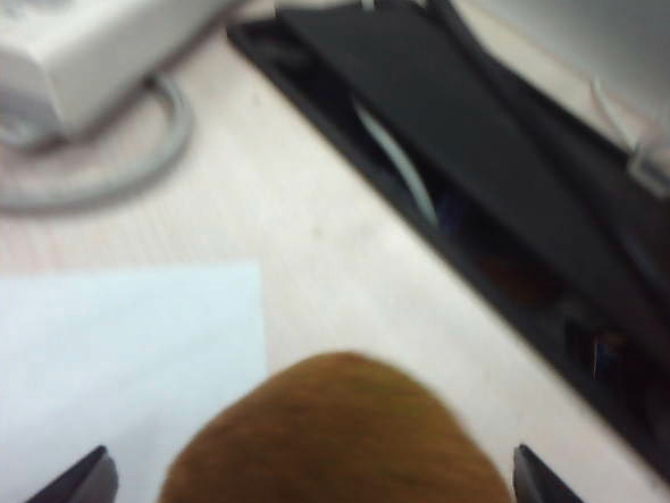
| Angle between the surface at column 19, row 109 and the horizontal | 89° |
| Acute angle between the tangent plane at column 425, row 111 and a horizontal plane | 1° |
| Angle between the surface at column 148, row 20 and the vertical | 5° |
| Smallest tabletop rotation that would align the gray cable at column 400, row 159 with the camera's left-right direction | 64° |
